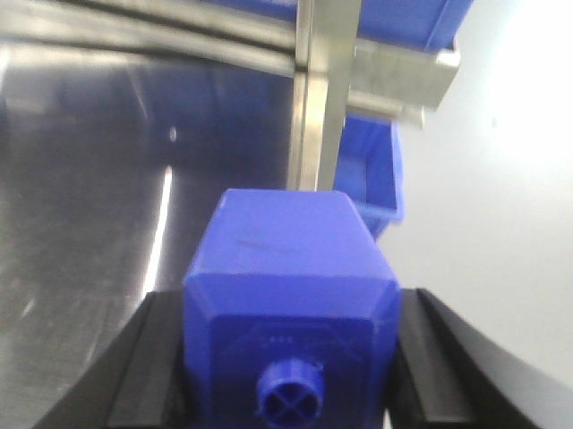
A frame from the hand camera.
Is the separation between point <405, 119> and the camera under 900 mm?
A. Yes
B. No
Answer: A
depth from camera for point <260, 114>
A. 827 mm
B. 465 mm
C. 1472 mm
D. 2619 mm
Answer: B
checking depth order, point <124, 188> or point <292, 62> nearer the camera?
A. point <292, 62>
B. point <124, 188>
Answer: B
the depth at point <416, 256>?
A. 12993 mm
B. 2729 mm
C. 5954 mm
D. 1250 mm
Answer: D
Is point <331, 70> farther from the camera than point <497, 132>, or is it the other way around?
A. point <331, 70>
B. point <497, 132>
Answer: B
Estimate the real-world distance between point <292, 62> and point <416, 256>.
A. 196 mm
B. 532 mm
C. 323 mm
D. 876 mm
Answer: D
